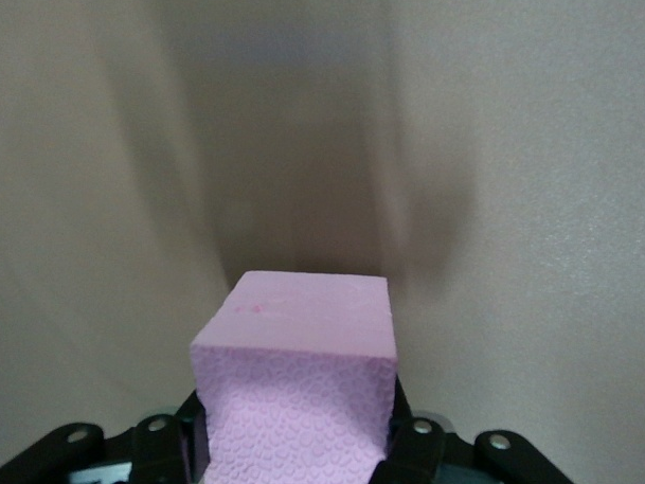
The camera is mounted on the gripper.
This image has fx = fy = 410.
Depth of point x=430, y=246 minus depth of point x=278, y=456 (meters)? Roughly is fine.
0.04 metres.
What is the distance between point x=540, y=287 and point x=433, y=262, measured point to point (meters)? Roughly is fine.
0.04 metres.
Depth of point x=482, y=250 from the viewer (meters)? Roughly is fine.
0.16 metres.
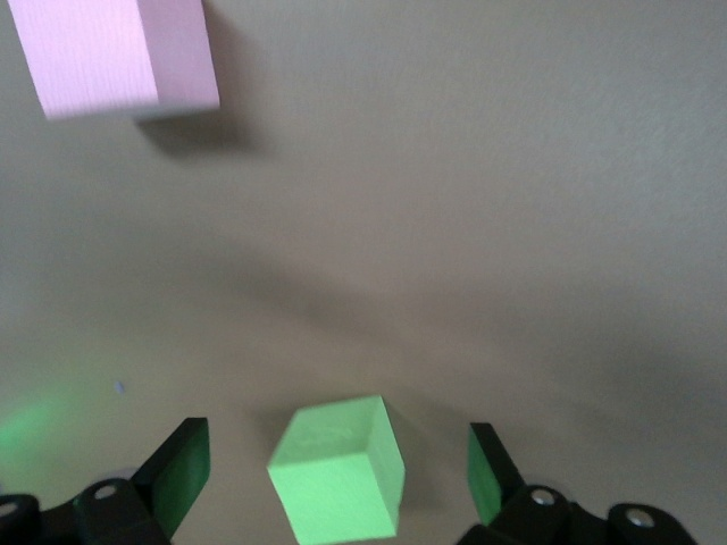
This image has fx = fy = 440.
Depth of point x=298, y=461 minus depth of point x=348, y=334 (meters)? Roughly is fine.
-0.04 metres.
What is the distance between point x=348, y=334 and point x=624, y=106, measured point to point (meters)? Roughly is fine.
0.20 metres.
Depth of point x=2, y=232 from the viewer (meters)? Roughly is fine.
0.30 metres.
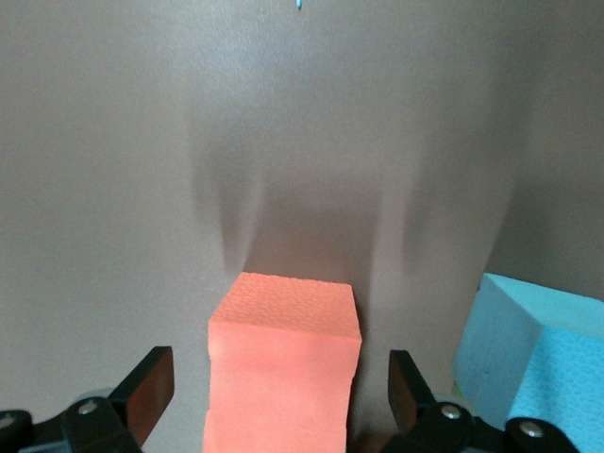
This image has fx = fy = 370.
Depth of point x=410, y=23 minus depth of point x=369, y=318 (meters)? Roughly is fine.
-0.03 metres.
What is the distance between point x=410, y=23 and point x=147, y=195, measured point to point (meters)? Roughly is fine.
0.15 metres.
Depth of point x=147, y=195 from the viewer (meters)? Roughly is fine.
0.19 metres.
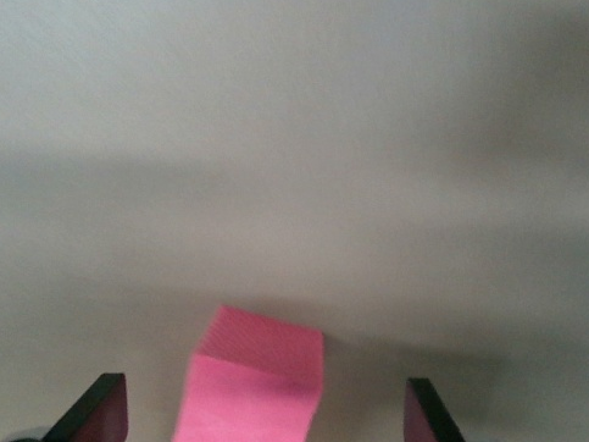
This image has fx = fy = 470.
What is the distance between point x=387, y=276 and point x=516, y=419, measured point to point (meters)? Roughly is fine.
0.12 metres.
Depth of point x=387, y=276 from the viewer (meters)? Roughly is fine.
0.26 metres.
